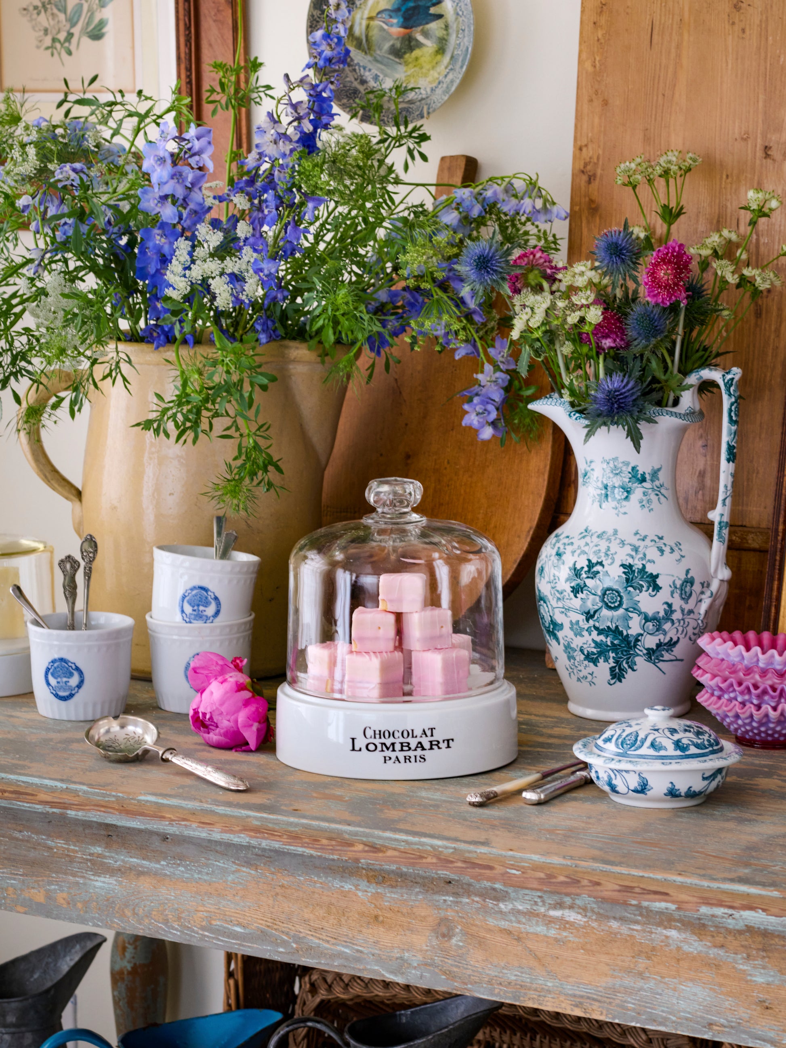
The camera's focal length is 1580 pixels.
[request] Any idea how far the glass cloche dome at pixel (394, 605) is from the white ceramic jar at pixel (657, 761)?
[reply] 0.8 feet
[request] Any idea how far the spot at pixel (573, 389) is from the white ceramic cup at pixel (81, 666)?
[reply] 1.5 feet
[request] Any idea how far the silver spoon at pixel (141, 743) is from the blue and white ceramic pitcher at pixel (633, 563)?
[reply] 1.4 feet
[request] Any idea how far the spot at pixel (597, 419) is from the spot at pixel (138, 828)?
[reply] 1.6 feet
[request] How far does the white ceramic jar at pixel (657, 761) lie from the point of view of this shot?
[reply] 3.6 feet
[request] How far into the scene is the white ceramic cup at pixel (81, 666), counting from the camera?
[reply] 4.2 feet
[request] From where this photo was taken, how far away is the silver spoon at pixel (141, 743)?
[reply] 4.0 feet
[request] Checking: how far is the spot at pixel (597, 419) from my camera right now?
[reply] 4.2 feet
